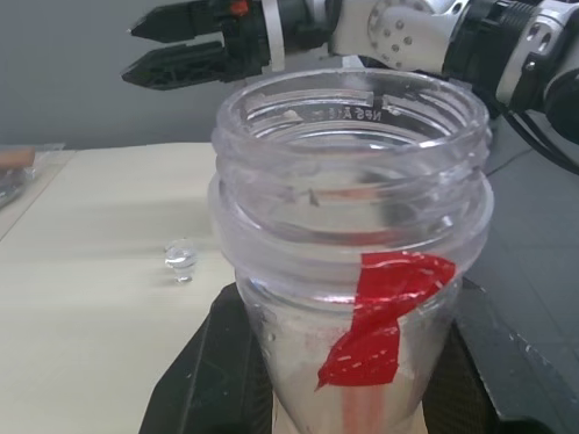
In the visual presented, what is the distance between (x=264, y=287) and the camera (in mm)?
64

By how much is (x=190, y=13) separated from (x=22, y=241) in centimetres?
27.6

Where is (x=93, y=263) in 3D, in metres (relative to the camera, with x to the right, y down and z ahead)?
(-0.176, 0.043, 0.411)

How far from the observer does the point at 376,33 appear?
1.067 ft

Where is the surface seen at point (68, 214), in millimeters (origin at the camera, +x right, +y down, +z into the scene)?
(-237, -3, 491)

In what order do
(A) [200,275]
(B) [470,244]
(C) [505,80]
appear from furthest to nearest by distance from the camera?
(A) [200,275]
(C) [505,80]
(B) [470,244]

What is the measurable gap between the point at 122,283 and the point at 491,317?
36.1cm

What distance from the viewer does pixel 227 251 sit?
0.067m

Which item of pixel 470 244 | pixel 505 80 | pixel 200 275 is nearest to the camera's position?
pixel 470 244

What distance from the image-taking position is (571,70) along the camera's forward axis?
25.9cm

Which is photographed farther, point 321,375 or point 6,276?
point 6,276

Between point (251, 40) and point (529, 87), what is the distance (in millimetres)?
189

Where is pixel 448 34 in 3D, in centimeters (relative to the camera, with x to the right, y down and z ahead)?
(10.3, -11.9, 30.0)

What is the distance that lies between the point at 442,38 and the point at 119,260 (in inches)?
12.50

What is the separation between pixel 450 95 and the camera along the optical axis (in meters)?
0.073

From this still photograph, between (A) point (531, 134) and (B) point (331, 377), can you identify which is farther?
(A) point (531, 134)

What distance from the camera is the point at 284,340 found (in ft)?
0.214

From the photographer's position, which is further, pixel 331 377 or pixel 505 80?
pixel 505 80

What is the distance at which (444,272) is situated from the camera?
0.198 ft

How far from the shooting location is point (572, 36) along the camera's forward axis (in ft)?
0.885

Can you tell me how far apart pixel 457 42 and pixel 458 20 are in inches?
0.52

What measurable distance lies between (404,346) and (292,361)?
0.053ft

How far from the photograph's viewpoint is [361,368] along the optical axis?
62 millimetres
